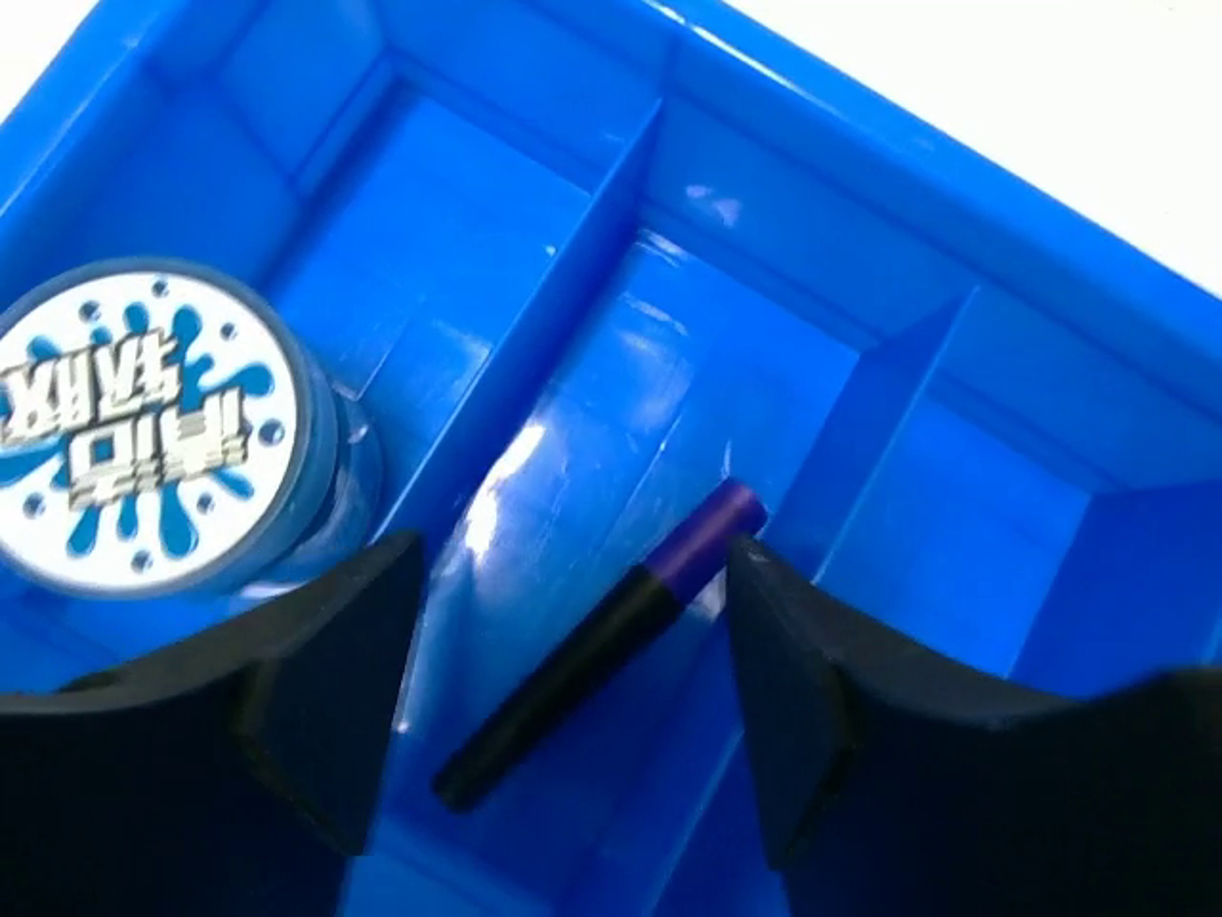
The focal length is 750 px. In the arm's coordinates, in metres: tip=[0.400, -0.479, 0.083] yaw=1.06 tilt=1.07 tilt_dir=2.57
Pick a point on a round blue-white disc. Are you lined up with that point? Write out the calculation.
Round blue-white disc: pixel (144, 430)
Going straight down, the gripper lands at: (557, 566)
Gap right in the image ≈ -0.077 m
Gap up in the image ≈ 0.020 m
Image right, in the arm's axes = (cos(yaw), sin(yaw)) = (cos(1.06), sin(1.06)) = (0.489, 0.872)
Image up, in the arm's axes = (-sin(yaw), cos(yaw)) = (-0.872, 0.489)
Move = gap right × image right + gap up × image up = -0.077 × (0.489, 0.872) + 0.020 × (-0.872, 0.489) = (-0.055, -0.057) m
Goal = tip + move = (0.400, -0.479) + (-0.055, -0.057) = (0.345, -0.536) m
Distance to move = √((-0.055)² + (-0.057)²) = 0.079 m
Lined up (within 0.02 m)? 0.079 ≥ 0.02, so no
